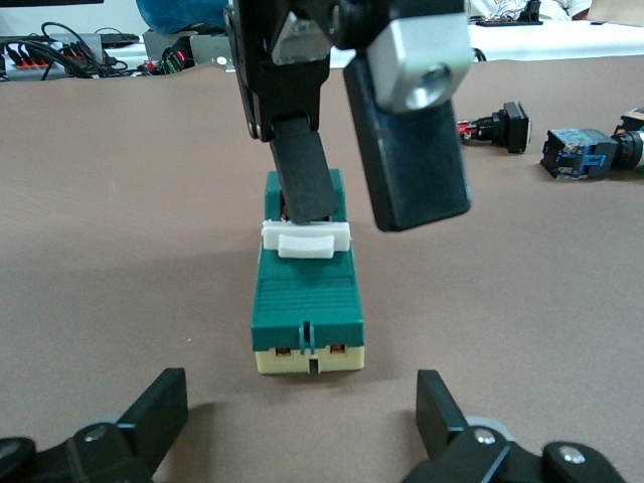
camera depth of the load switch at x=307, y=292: 0.159m
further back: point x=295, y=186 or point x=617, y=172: Point x=617, y=172
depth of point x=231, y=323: 0.185m
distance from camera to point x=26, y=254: 0.235m
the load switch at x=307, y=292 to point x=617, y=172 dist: 0.296m
